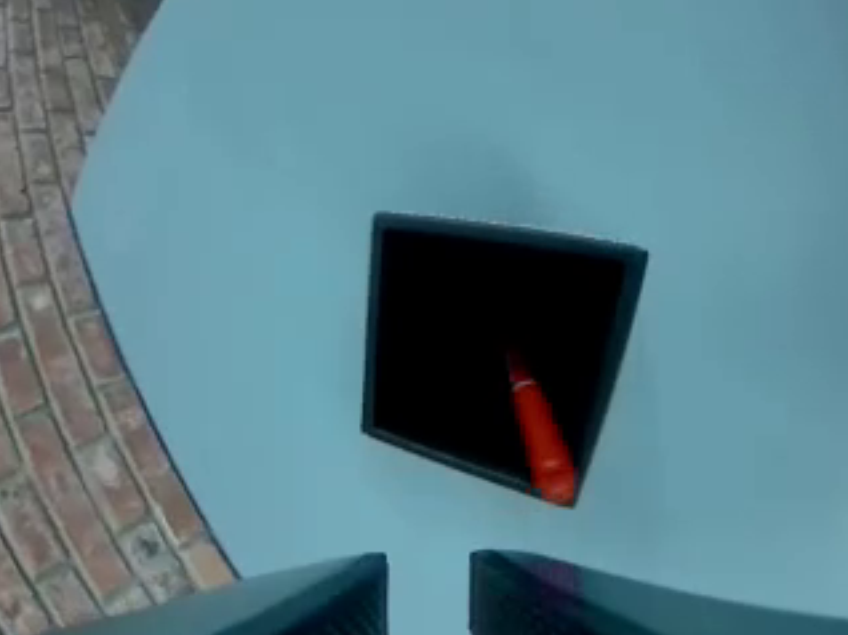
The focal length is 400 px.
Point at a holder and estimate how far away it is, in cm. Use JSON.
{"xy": [508, 238], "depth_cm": 10.5}
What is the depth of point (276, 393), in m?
0.336
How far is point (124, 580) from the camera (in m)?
0.376
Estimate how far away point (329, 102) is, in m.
0.236
